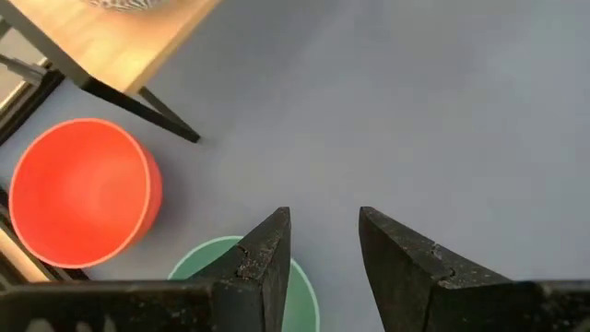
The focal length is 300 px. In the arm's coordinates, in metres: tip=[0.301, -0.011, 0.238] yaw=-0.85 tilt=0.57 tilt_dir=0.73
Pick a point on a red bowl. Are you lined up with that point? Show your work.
Red bowl: at (85, 199)
Spot straight below the gripper: (308, 230)
Offset right in the picture: about -0.270 m
Offset up in the picture: about 0.037 m
Picture right, in the arm's axes = (cos(yaw), sin(yaw)) = (cos(-0.85), sin(-0.85)) = (0.660, -0.751)
Picture up, in the arm's axes = (-sin(yaw), cos(yaw)) = (0.751, 0.660)
Move = offset right * picture right + offset up * picture up = -0.270 * (0.660, -0.751) + 0.037 * (0.751, 0.660) = (-0.150, 0.227) m
Goal = tip + move = (0.301, -0.011) + (-0.150, 0.227) = (0.151, 0.216) m
Length of the move = sqrt((-0.150)^2 + 0.227^2) = 0.272 m
Lined up (within 0.02 m)? 0.272 >= 0.02, so no
